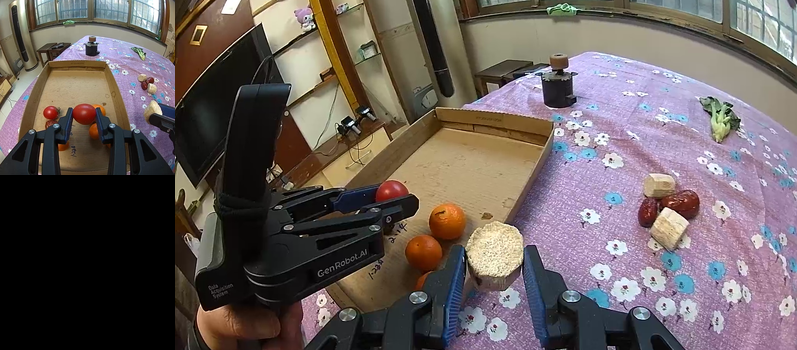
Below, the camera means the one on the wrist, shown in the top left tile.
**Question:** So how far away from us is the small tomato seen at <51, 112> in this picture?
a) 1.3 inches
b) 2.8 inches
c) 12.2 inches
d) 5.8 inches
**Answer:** d)

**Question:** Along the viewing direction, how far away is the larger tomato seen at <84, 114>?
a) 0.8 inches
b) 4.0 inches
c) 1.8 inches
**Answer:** b)

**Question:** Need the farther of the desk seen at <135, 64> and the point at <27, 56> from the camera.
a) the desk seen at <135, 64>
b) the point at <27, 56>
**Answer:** b)

